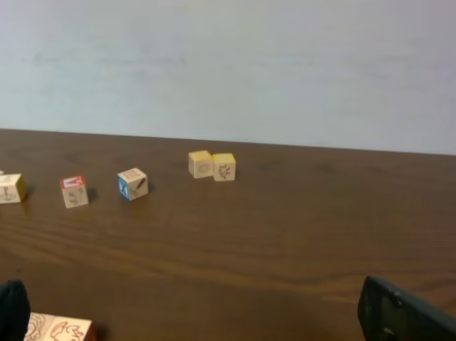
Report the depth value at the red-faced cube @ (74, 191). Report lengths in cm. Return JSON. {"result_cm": 42.4}
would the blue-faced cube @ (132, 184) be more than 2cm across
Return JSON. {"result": true}
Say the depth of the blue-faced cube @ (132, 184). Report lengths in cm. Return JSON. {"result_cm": 43.2}
